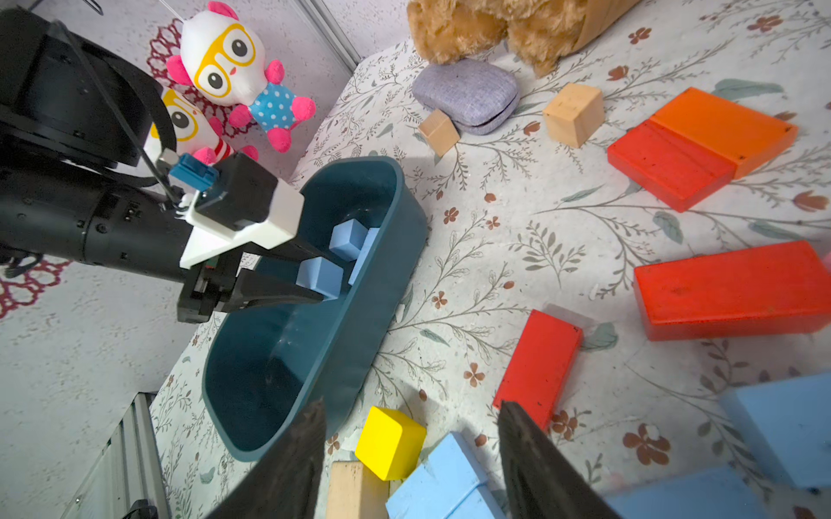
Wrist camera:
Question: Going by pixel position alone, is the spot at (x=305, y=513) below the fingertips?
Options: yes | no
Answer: yes

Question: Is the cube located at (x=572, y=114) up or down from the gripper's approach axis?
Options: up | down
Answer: up

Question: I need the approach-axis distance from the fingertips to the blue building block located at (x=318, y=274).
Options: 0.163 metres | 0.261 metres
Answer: 0.163 metres

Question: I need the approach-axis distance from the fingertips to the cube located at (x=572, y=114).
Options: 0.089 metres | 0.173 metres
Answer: 0.173 metres

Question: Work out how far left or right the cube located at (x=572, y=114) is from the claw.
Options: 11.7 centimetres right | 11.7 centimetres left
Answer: 11.7 centimetres right

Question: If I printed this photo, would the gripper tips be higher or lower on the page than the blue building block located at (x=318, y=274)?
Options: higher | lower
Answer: lower

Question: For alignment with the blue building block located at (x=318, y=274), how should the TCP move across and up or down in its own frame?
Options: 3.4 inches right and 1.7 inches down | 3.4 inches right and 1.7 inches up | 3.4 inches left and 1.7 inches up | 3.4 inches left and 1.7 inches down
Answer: 3.4 inches left and 1.7 inches down

